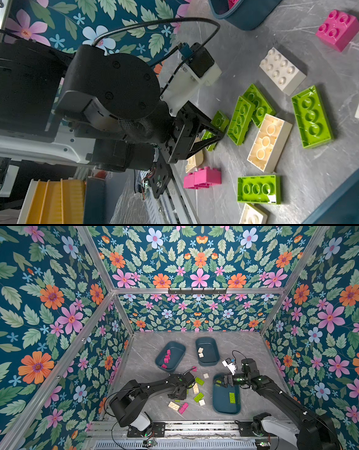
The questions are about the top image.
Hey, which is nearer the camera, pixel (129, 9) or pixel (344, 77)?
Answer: pixel (344, 77)
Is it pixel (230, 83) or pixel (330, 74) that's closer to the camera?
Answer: pixel (330, 74)
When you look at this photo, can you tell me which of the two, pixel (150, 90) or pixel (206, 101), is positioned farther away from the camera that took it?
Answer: pixel (206, 101)
